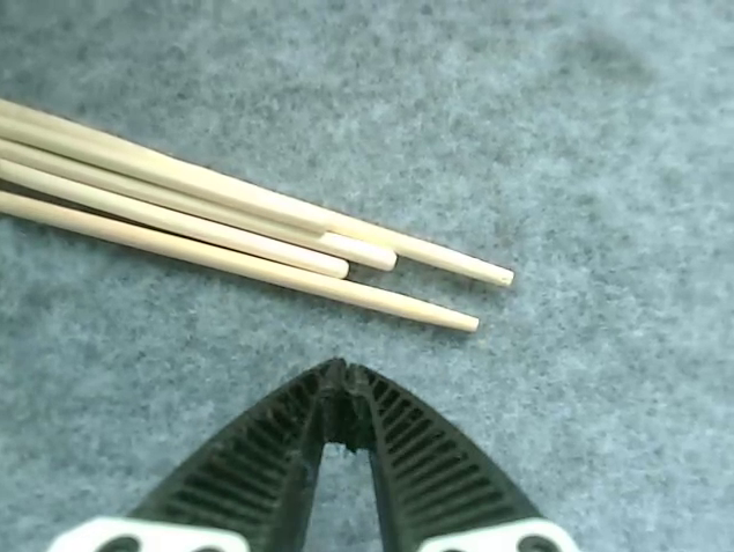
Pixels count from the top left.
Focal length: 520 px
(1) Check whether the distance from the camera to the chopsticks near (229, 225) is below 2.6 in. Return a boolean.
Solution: false
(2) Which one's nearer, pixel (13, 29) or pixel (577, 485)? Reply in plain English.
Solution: Pixel (577, 485) is nearer the lens.
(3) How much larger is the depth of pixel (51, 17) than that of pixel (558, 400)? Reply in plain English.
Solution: 0.9 in, approximately.
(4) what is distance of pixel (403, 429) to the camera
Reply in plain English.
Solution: About 4.0 in.
